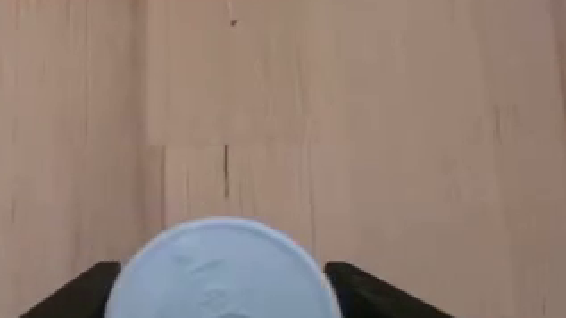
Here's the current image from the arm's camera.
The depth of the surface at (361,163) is 0.160 m.
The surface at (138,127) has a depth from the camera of 0.152 m.
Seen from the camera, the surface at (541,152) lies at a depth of 0.168 m.
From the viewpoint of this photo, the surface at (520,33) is 0.177 m away.
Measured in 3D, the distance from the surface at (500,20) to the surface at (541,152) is 0.039 m.
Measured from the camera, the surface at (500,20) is 0.177 m away.
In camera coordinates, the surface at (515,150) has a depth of 0.167 m.
